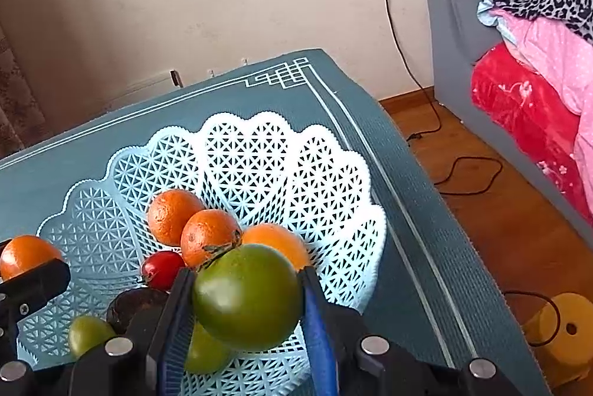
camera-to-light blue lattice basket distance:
25.7 cm
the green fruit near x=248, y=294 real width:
3.2 cm
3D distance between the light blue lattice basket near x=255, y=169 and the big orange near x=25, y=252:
16.0 cm
